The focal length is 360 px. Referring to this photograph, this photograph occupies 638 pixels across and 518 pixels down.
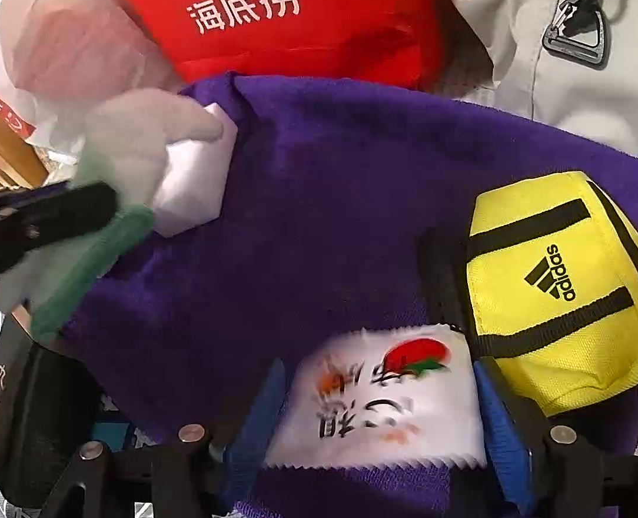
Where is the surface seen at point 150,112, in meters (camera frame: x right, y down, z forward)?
(-0.076, -0.063, 0.138)

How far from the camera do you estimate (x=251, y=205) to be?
215 mm

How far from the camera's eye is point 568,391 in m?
0.084

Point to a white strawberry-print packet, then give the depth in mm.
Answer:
[382,399], 107 mm

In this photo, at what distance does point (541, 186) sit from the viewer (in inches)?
5.27

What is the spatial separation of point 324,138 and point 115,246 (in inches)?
5.71

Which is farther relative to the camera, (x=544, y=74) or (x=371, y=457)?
(x=544, y=74)

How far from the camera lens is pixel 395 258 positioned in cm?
17.0

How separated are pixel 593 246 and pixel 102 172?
197mm

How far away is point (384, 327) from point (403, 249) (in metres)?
0.040

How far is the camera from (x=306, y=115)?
0.225 metres

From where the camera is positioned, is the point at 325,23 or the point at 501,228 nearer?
the point at 501,228

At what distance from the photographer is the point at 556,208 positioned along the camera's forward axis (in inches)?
4.97

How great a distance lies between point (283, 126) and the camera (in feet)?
0.778

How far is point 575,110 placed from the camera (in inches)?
5.19

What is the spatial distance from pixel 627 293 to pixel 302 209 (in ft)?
0.538

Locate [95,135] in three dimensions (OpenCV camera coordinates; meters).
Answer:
(-0.095, -0.050, 0.123)

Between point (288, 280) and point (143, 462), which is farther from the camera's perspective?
point (288, 280)
